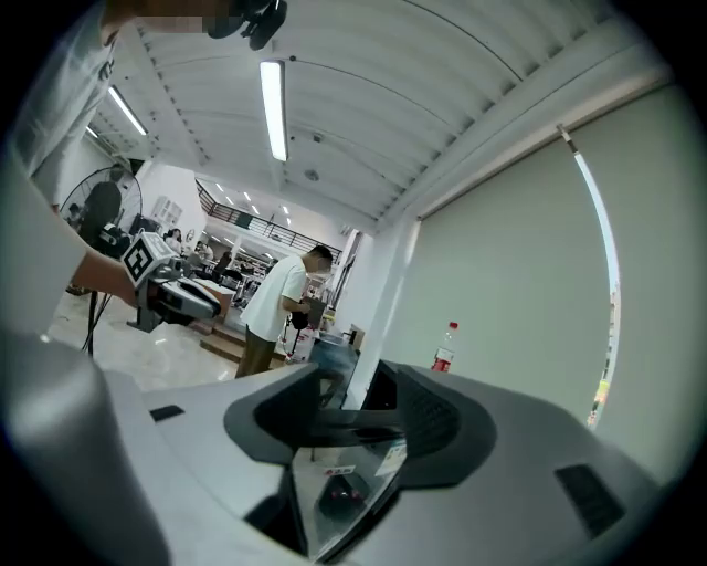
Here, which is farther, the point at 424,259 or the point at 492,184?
the point at 424,259

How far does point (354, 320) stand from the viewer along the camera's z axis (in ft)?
8.095

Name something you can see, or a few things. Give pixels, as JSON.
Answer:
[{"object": "white sticker", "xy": [337, 472]}]

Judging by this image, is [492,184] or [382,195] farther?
[382,195]

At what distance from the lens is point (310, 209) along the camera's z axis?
9.084 ft

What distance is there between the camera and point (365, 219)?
3020mm

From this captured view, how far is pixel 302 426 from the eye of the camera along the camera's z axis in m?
0.071

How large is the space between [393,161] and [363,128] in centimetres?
52.2

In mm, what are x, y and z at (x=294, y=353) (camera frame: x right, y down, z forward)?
(-883, 972, 2152)

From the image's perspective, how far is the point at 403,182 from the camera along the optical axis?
1984mm

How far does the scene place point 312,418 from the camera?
80 mm

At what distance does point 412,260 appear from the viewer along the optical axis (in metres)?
1.920

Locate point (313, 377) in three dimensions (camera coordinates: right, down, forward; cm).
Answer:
(-2.5, 5.2, 8.4)

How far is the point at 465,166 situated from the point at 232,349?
11.143ft

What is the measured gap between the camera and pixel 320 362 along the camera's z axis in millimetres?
1624

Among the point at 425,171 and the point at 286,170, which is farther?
the point at 286,170

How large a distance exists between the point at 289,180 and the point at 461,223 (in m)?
2.814

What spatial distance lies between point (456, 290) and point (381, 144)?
1694mm
